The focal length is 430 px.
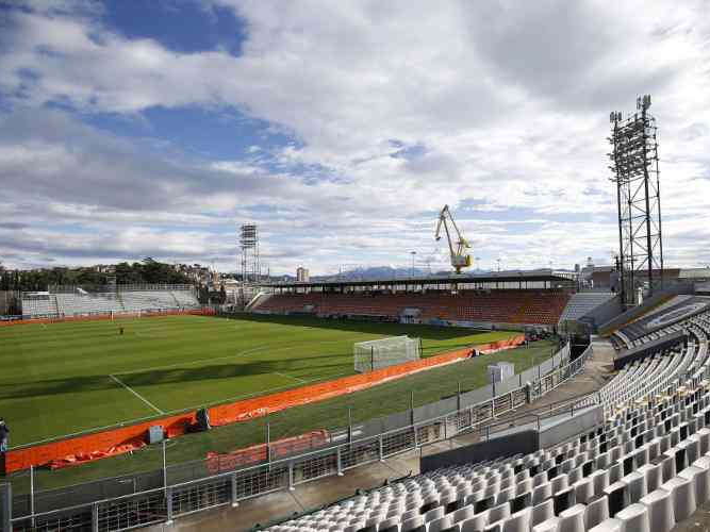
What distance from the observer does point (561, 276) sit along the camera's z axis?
4872 cm

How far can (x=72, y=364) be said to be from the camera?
107 feet

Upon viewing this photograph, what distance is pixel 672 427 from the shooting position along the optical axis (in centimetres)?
790

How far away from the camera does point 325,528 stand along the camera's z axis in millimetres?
7103

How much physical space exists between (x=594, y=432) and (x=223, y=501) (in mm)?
9097

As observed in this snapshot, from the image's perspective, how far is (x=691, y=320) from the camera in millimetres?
29867

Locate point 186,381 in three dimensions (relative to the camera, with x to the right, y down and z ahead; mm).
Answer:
(-10700, 7364, 27119)

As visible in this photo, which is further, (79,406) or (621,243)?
(621,243)

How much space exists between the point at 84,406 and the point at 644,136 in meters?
47.6

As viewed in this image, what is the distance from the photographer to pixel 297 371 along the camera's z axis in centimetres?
2917

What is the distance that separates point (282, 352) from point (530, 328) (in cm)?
2628

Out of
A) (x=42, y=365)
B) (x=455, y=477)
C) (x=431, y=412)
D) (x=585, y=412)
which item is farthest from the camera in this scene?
(x=42, y=365)

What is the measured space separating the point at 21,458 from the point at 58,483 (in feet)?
7.18

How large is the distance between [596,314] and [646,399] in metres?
34.9

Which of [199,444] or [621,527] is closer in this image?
[621,527]

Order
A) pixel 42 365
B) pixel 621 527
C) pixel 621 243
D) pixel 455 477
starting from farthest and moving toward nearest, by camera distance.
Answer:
pixel 621 243
pixel 42 365
pixel 455 477
pixel 621 527

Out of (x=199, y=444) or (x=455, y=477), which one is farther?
(x=199, y=444)

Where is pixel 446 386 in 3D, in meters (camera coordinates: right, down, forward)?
(4.76, 6.33, 22.60)

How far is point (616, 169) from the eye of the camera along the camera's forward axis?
4203cm

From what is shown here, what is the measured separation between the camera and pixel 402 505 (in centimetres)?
689

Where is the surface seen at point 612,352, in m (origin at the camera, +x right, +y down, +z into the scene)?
(18.56, 6.29, 31.53)

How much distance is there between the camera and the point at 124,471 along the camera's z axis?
13717 mm

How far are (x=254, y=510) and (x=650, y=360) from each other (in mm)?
21674
